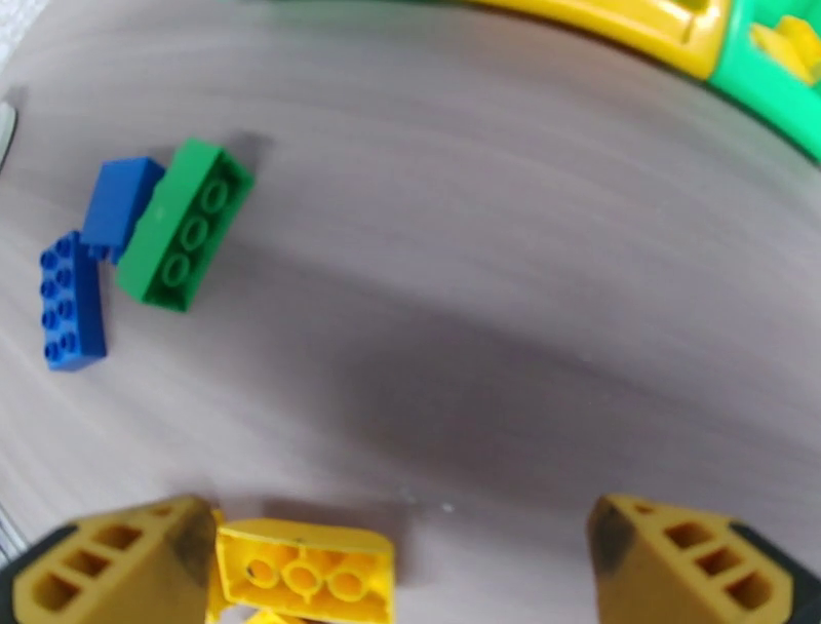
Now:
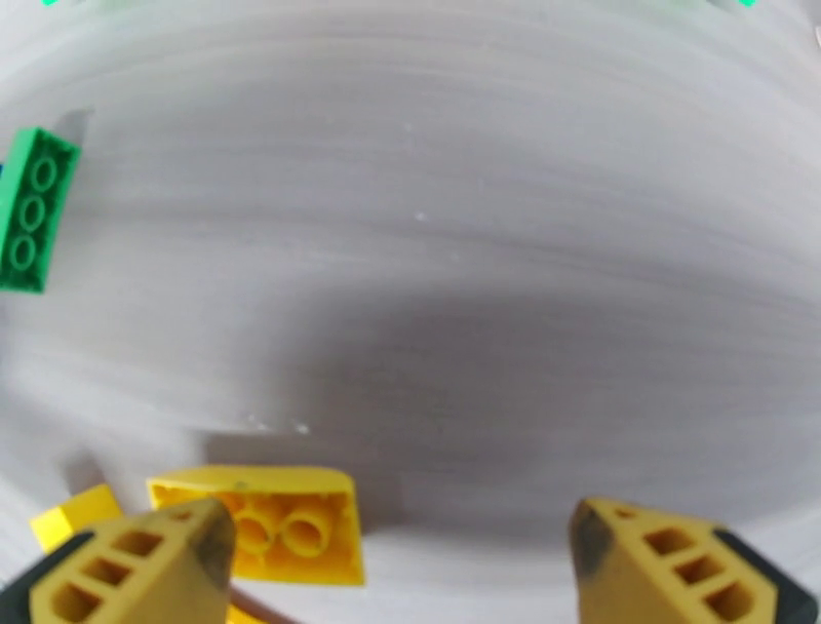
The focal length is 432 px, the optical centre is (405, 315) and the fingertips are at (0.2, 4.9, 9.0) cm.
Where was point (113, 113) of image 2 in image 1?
[292, 150]
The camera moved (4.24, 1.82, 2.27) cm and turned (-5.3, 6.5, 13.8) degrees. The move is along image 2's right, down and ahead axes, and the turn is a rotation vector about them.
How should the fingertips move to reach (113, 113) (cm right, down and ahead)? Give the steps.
Same point in image 1: (292, 150)
Lens distortion: too large to triangulate
Estimated depth ≈ 12.8 cm
Right of the camera ≈ -12.1 cm
Down from the camera ≈ -8.3 cm
Offset = (right, down, depth) - fingertips = (-12.1, -8.3, 12.8) - (0.2, 4.9, 9.0) = (-12.3, -13.2, 3.8) cm
If I closed now, would that point be between the fingertips? no
